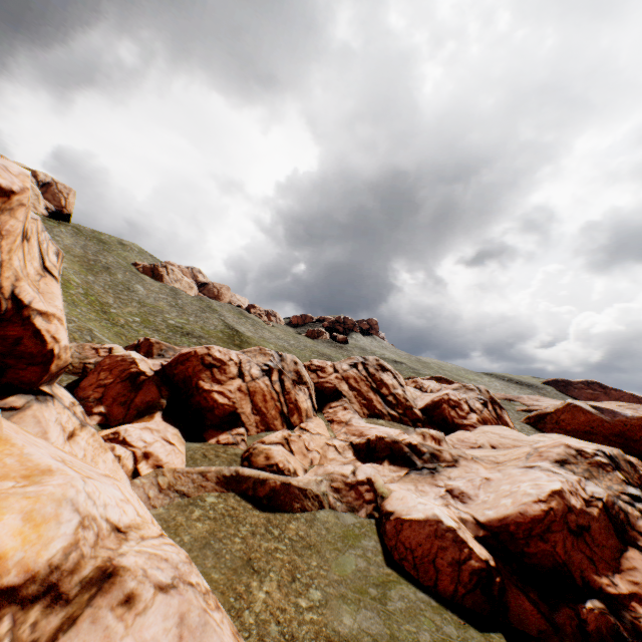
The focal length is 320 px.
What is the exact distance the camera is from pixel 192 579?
8680 mm

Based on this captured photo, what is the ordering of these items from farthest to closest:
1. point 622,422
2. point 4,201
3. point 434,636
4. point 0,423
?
point 622,422 > point 434,636 > point 4,201 > point 0,423

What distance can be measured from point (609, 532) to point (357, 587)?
13.4 m

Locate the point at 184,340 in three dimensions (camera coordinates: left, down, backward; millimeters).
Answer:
(21541, 3077, -50500)

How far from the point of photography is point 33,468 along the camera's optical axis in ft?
26.3

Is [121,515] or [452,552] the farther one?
[452,552]

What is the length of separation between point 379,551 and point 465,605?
4190 mm

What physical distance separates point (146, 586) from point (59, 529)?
2.38m

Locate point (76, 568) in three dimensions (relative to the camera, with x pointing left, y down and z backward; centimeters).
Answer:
(517, 524, -680)

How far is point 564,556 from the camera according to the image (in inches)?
599

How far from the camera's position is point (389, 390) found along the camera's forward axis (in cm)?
4138

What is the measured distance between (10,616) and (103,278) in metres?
68.6

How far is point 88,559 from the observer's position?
281 inches

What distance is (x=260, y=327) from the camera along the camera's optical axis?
77875 mm

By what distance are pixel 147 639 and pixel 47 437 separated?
9762 millimetres

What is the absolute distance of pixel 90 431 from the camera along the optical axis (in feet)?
52.2

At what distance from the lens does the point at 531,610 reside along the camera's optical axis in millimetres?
13938

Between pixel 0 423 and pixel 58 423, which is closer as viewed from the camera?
pixel 0 423

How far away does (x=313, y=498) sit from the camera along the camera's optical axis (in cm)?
1933

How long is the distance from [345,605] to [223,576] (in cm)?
519

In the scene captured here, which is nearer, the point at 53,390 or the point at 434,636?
the point at 434,636

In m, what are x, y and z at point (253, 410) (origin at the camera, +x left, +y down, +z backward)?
(5.86, 7.77, -27.78)

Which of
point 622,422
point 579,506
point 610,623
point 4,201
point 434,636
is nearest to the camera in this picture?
point 4,201
